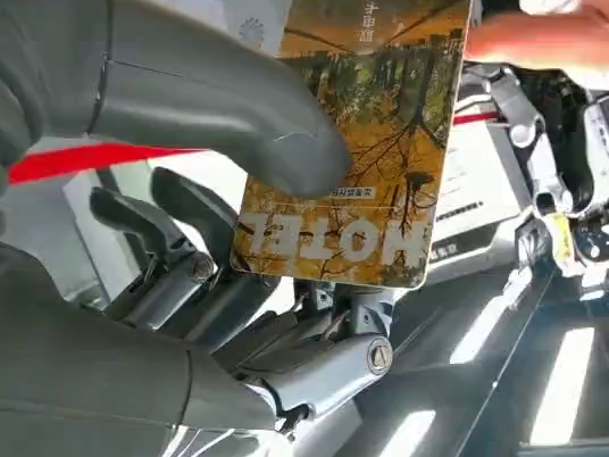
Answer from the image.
the point at (x=551, y=417) to the point at (x=263, y=18) depth separation (meters): 1.1
closest to lens, the point at (x=589, y=134) or the point at (x=564, y=454): point at (x=589, y=134)
estimated depth of the point at (x=265, y=8) (meters): 1.4
the point at (x=531, y=77) z-depth (meters): 1.8
camera range to the point at (x=553, y=163) (meters): 1.7
